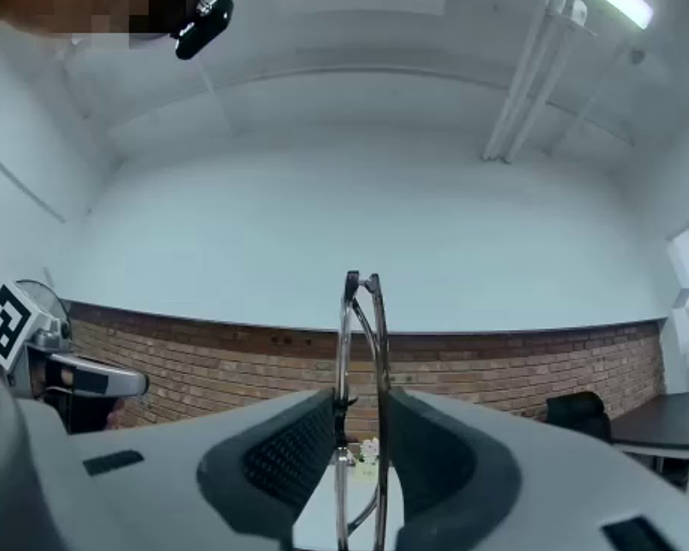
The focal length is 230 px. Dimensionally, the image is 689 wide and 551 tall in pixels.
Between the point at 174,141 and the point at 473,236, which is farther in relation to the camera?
the point at 174,141

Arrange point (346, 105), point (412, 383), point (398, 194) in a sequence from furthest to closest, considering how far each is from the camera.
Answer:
point (346, 105) → point (398, 194) → point (412, 383)

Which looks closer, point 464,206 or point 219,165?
point 464,206

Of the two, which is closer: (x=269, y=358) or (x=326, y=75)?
(x=269, y=358)

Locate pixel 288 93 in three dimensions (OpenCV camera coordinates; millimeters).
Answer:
(-450, -1392, 1468)

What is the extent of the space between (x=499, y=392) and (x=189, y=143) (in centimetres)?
311.6

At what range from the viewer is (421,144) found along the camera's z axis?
61.63 inches

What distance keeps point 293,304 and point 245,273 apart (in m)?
0.338

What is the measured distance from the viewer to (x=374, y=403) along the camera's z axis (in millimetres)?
1031

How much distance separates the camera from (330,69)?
4.262 ft

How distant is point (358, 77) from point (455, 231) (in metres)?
1.317

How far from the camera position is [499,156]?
147.3 centimetres

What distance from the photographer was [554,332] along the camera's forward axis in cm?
105.6

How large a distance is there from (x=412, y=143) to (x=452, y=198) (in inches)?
24.06

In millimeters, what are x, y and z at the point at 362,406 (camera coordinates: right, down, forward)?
(81, 647, 1030)

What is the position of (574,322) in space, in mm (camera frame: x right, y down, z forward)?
(1349, 278, 950)

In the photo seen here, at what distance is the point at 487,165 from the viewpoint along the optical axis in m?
1.459

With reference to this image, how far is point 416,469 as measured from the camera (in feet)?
0.255

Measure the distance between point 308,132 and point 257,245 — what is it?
1.092m

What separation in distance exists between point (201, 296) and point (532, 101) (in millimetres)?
2435

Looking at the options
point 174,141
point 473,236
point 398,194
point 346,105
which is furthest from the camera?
point 174,141

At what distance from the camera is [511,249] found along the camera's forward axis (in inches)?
45.90

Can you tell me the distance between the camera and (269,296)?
1149 millimetres
